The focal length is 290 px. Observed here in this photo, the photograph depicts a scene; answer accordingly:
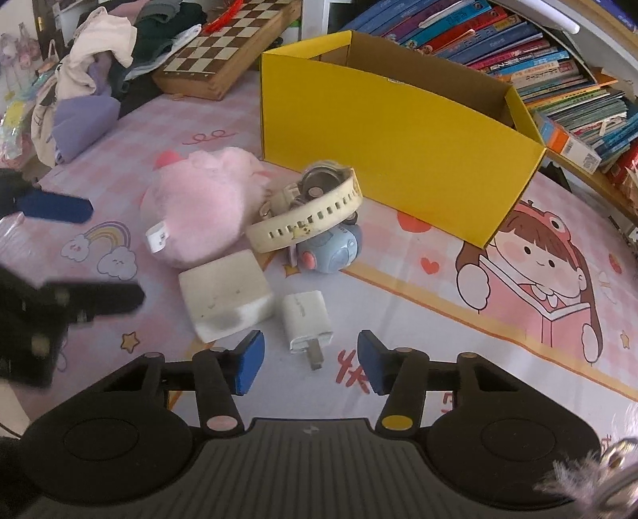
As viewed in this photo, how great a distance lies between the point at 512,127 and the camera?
0.774 ft

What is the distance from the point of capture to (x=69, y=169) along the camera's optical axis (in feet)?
0.962

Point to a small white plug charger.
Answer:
[306, 319]

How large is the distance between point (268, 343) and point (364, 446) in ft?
0.475

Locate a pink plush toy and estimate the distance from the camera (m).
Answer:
(199,204), 0.165 m

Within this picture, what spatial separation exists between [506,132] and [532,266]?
0.498 ft

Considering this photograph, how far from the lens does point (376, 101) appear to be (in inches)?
7.65

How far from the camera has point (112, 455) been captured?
3.7cm

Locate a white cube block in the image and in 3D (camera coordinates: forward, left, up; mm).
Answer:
[227, 294], at (173, 48, -17)

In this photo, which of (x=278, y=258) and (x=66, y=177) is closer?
(x=278, y=258)

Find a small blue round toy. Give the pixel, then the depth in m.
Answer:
[331,252], 0.194 m

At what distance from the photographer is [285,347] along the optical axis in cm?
18.5

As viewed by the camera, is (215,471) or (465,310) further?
(465,310)

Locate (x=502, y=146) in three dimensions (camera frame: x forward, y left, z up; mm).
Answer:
(169, -141, 86)

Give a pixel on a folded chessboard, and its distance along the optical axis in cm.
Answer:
(224, 52), 36.2 cm

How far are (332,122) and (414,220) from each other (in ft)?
0.375

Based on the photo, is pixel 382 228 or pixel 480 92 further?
pixel 480 92

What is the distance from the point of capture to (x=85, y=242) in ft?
0.736

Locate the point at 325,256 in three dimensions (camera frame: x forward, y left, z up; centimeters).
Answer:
(19.6, -1.2, 0.6)

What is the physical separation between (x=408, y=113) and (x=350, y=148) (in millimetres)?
62

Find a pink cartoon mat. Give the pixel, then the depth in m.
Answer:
[517,279], 0.229 m

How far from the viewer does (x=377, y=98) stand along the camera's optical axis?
0.633ft

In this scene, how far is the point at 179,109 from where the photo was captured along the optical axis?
377 millimetres
